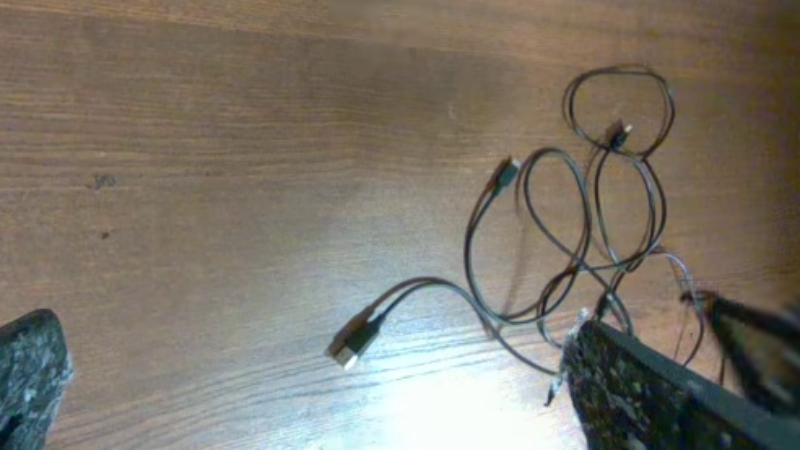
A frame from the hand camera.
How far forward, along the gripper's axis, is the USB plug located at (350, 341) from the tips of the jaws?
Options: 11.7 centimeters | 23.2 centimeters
23.2 centimeters
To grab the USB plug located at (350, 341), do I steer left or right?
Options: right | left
right
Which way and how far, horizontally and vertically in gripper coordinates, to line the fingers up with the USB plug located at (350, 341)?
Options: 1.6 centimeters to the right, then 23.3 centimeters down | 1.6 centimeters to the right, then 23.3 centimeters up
1.6 centimeters to the right, then 23.3 centimeters down
